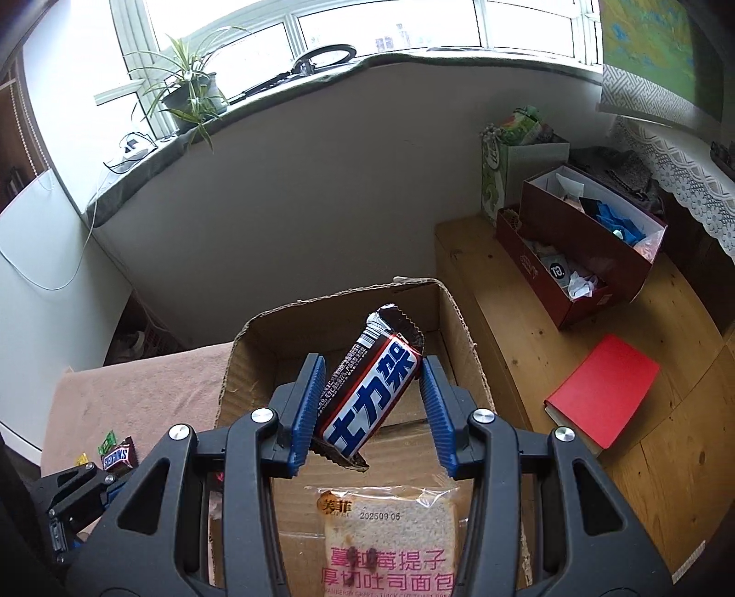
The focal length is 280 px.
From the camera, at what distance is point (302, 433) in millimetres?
77

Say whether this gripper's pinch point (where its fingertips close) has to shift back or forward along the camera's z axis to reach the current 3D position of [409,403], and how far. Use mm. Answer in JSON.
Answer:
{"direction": "forward", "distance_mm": 73}

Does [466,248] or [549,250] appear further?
[466,248]

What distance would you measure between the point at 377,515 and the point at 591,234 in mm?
526

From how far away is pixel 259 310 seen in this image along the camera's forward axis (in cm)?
86.5

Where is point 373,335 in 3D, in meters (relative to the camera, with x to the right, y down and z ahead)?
(0.002, 0.019, 0.120)

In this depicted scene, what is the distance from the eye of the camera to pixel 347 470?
178 millimetres

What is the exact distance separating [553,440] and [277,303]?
86.0 cm

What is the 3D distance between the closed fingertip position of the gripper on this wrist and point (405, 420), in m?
0.092

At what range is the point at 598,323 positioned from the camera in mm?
433

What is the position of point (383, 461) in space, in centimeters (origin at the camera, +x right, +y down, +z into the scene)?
(1.0, 12.3, 17.7)

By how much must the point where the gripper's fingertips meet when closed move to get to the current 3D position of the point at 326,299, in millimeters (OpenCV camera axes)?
(-33, -30, 82)

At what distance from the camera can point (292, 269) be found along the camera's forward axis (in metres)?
0.772

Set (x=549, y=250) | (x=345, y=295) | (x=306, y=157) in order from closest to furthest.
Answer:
(x=345, y=295), (x=549, y=250), (x=306, y=157)

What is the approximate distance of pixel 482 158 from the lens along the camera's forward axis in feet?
2.007

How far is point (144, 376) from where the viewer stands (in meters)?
0.279

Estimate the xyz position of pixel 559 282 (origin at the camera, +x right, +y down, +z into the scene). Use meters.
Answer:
(0.375, -0.017, 0.466)

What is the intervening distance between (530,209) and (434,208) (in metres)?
0.267

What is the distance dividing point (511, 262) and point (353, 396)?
0.607 metres

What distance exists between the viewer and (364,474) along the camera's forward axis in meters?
0.174

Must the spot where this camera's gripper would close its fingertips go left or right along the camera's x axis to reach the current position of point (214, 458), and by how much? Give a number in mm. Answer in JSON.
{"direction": "left", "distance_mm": 45}

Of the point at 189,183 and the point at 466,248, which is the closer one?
the point at 189,183

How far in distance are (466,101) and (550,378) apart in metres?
0.593

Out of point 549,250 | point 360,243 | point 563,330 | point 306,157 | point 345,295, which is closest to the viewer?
point 345,295

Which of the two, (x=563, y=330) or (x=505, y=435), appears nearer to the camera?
(x=505, y=435)

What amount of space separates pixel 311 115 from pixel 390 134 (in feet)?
0.570

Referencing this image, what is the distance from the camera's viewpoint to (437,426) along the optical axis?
8.5cm
